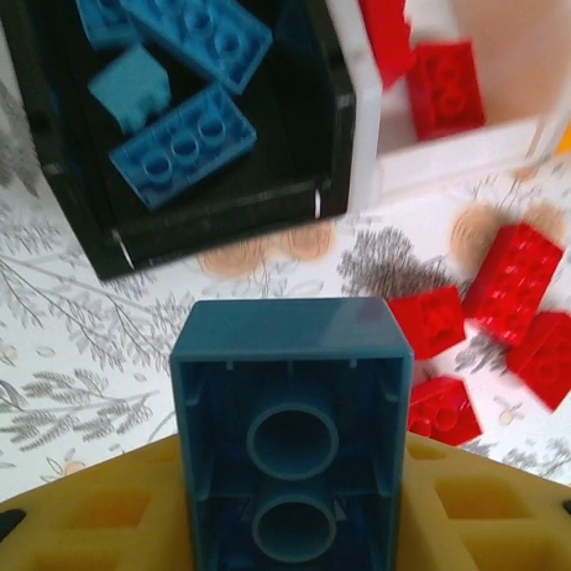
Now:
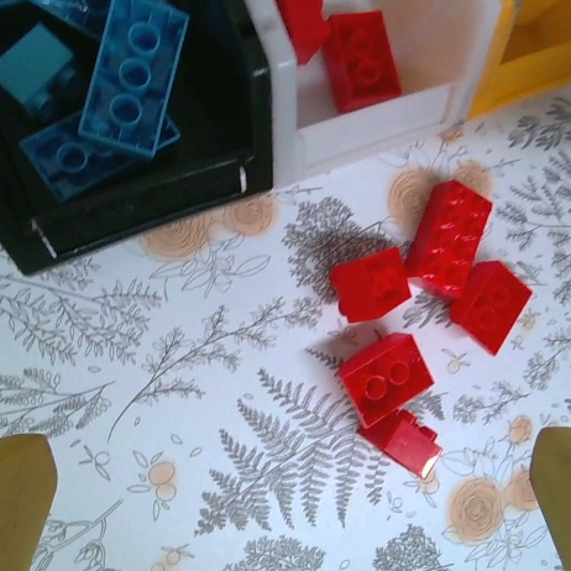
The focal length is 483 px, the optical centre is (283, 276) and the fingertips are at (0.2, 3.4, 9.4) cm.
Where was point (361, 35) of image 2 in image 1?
[448, 64]
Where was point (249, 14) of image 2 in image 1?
[338, 43]
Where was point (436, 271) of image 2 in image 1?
[496, 315]
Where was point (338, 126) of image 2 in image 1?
[416, 156]
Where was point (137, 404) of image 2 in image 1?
[177, 417]
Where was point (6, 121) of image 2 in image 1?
[98, 133]
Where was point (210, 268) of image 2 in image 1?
[262, 290]
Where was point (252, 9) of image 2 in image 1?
[341, 37]
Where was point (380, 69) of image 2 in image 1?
[464, 100]
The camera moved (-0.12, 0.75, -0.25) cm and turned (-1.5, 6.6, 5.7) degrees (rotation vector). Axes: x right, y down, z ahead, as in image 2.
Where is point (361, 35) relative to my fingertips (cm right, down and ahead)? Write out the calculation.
Match in image 1: (448, 64)
Lens distortion: small
With the camera's turn undone = (448, 64) rotated by (1.5, -6.6, -5.7) degrees = (368, 43)
Shift in y = 43 - 35 = 8 px, too small to triangulate
Depth: about 26.2 cm
Right of the camera = (x - centre x) * depth / focal length = (361 - 283) * 26.2 / 483 = 4.2 cm
Down from the camera = (y - centre y) * depth / focal length = (35 - 276) * 26.2 / 483 = -13.1 cm
Offset = (right, down, depth) - fingertips = (4.2, -13.1, 26.2) - (0.2, 3.4, 9.4) = (4.0, -16.5, 16.8) cm
Between the fingers? no
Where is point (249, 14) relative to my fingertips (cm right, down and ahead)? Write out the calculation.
Match in image 1: (338, 43)
Lens distortion: too large to triangulate
Depth: about 18.8 cm
Right of the camera = (x - centre x) * depth / focal length = (249 - 283) * 18.8 / 483 = -1.3 cm
Down from the camera = (y - centre y) * depth / focal length = (14 - 276) * 18.8 / 483 = -10.2 cm
Offset = (right, down, depth) - fingertips = (-1.3, -10.2, 18.8) - (0.2, 3.4, 9.4) = (-1.5, -13.6, 9.4) cm
Between the fingers? no
